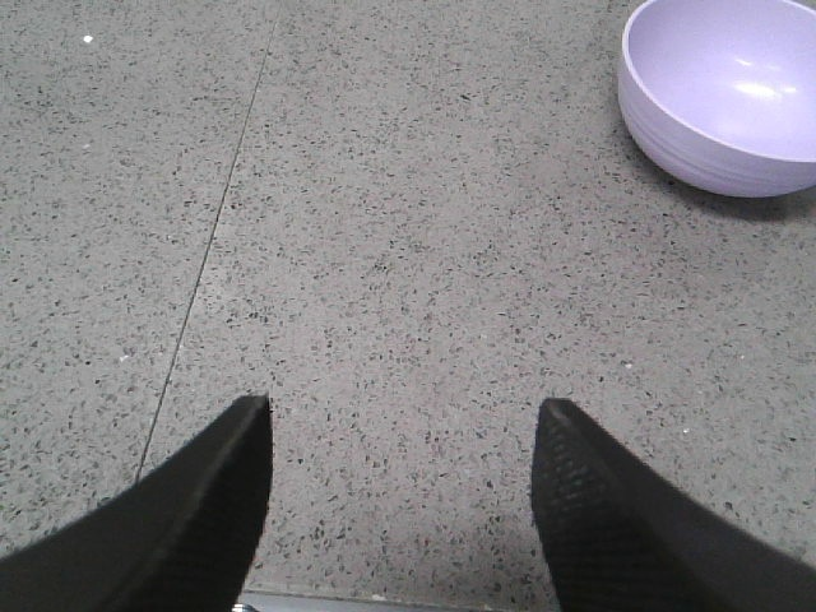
Expressed in the hand's own frame, the displacement to the bowl seen at (718, 73) is 18.4 centimeters to the right, 5.4 centimeters up and 28.6 centimeters forward.
